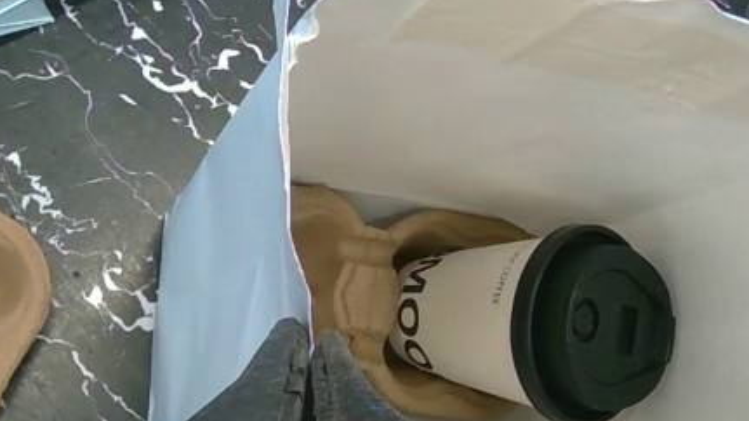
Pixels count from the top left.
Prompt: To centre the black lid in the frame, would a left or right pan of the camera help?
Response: right

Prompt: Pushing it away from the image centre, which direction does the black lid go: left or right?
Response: right

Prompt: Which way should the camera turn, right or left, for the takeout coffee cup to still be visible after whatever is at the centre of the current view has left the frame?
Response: right

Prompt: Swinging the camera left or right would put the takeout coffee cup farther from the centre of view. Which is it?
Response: left

